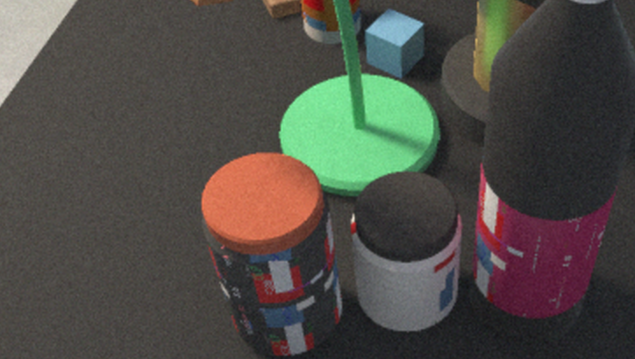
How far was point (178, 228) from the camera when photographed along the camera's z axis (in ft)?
2.362

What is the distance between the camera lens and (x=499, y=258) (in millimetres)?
554

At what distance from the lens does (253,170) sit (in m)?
0.563

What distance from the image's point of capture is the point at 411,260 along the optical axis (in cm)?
56.3

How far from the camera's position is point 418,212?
0.575m

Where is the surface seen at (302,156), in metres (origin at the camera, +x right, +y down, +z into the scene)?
(-0.011, -0.019, 0.735)

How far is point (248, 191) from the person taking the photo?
0.552 metres

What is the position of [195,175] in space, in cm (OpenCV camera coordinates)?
(-10.2, -0.2, 75.5)

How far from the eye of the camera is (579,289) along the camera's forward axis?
22.68 inches

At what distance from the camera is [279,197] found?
54.7cm

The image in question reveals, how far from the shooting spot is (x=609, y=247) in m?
0.666

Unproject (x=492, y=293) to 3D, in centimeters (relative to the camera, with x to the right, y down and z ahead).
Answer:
(12.3, 8.1, 59.0)

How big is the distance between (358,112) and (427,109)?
0.223 feet

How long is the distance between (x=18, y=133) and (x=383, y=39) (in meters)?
0.332
